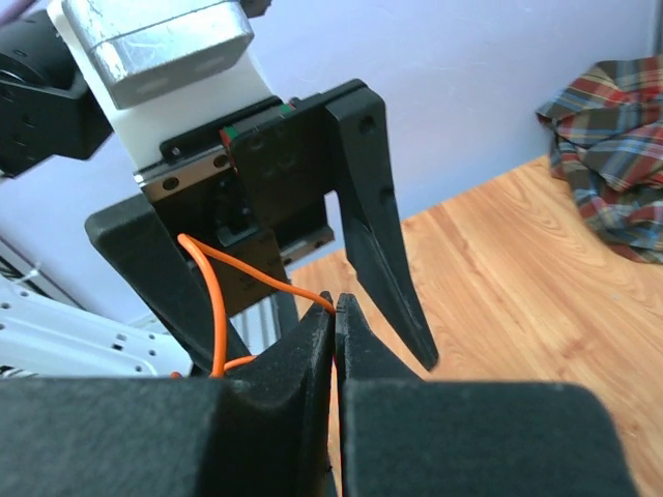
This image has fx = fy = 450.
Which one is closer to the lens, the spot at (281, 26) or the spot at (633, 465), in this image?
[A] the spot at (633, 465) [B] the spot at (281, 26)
A
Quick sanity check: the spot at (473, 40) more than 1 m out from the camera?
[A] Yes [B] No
B
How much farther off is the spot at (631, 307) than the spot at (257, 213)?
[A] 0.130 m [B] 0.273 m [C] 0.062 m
B
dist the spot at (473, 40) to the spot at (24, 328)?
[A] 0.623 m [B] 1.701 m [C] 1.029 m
A
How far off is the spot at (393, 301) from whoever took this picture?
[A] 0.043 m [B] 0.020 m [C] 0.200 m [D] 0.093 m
C
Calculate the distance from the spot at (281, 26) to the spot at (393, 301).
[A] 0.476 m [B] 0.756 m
A
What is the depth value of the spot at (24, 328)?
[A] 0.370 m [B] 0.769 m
A
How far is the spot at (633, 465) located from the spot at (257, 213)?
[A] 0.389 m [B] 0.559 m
A
